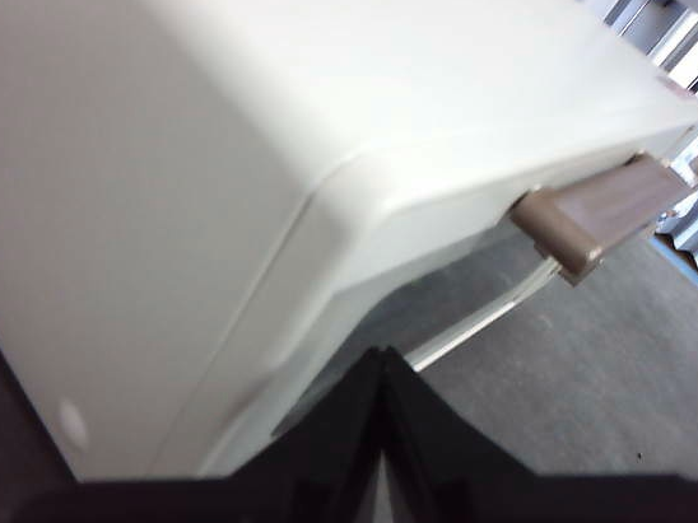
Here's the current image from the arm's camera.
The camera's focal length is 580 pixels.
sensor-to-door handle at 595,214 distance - 0.175 m.
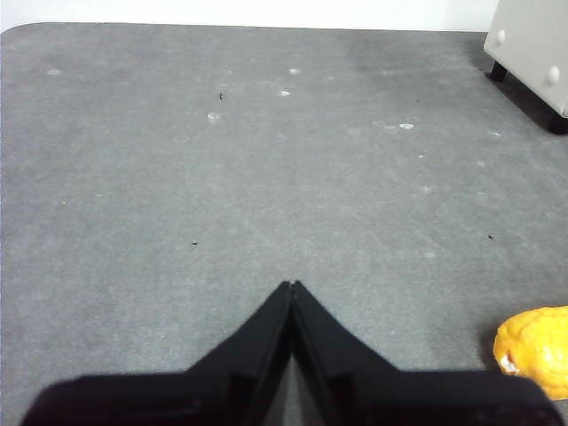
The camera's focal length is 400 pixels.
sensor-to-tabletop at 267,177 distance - 0.352 m.
